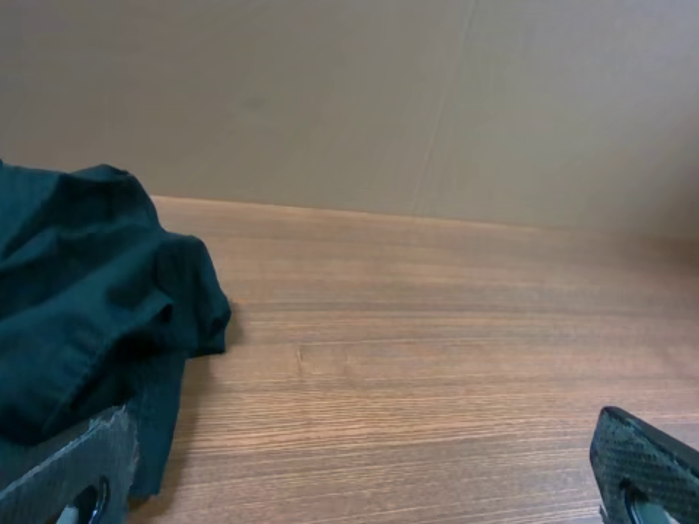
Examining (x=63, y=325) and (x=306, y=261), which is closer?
(x=63, y=325)

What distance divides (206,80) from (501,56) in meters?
0.351

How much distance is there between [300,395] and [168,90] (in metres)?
0.377

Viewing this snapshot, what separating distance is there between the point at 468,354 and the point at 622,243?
0.466m

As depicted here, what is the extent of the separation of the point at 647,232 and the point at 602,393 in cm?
50.4

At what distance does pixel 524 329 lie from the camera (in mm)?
465

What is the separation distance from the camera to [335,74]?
0.548 meters

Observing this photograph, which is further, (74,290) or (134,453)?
(74,290)

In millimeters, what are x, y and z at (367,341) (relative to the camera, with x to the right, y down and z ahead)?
(16, 68, 407)

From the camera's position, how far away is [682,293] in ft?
1.981

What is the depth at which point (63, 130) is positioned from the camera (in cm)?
52.8

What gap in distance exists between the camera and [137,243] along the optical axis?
0.336m

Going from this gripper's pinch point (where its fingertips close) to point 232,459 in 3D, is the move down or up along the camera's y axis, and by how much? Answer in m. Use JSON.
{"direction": "down", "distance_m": 0.085}

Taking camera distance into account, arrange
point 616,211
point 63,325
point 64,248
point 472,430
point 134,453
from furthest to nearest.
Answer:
point 616,211
point 472,430
point 64,248
point 63,325
point 134,453

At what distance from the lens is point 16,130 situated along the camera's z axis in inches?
20.46

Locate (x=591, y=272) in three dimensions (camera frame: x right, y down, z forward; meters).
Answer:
(0.322, 0.015, 0.613)

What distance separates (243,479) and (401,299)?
0.246 meters

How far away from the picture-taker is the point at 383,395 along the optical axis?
354 mm

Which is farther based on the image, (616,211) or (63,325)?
(616,211)

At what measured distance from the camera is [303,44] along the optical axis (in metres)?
0.524

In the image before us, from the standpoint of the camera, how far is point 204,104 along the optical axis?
0.540 meters

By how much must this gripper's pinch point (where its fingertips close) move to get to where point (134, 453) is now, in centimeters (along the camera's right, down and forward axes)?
(-4.7, 0.5, 0.3)

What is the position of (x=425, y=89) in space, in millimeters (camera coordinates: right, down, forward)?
(94, -211, 576)

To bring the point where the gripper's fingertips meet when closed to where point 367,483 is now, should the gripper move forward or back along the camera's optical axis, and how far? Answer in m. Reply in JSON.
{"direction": "forward", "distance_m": 0.191}

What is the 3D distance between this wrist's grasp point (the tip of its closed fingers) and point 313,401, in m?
0.253

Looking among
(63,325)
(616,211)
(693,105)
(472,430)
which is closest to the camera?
(63,325)

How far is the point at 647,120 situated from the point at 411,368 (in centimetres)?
54.9
